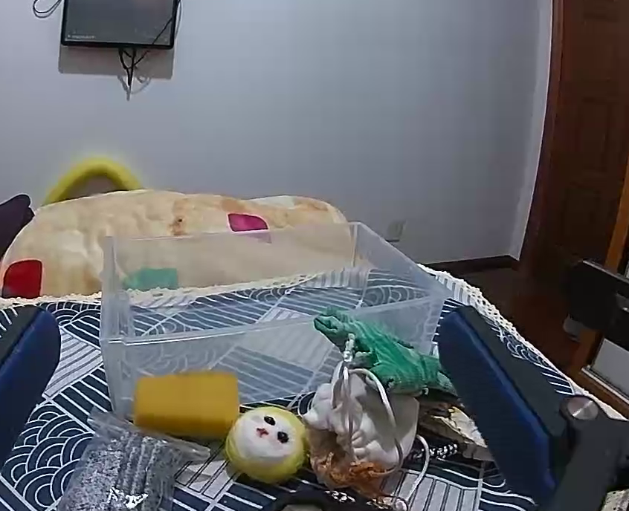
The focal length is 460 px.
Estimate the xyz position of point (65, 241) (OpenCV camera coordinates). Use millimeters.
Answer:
(-434, -13, 719)

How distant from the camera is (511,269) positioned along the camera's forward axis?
2515 millimetres

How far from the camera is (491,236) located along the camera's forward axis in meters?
2.41

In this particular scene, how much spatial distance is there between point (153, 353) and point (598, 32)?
2.37 m

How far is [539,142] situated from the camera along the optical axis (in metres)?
2.24

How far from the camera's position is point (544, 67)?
2.11 meters

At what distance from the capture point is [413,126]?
6.381 feet

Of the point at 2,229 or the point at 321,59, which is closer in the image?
the point at 2,229

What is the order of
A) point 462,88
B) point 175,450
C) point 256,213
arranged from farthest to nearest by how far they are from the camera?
point 462,88 > point 256,213 > point 175,450

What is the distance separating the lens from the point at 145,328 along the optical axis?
387mm

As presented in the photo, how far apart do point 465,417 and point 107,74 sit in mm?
1549

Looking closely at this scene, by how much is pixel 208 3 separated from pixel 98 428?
5.139 ft

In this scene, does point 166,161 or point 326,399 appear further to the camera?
point 166,161

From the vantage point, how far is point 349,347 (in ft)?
0.84

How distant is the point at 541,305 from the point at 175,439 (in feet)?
7.42

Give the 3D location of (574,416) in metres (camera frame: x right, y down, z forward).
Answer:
(0.049, 0.032, 0.073)

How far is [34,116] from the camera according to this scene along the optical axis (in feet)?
4.36

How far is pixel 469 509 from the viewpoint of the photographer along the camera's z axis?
235 millimetres

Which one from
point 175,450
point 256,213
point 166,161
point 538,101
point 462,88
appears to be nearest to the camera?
point 175,450

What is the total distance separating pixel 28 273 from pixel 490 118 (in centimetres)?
212.1

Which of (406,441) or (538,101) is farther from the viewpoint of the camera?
(538,101)

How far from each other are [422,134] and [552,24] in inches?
41.01

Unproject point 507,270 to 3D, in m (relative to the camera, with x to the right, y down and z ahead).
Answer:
(1.117, 0.119, 2.488)
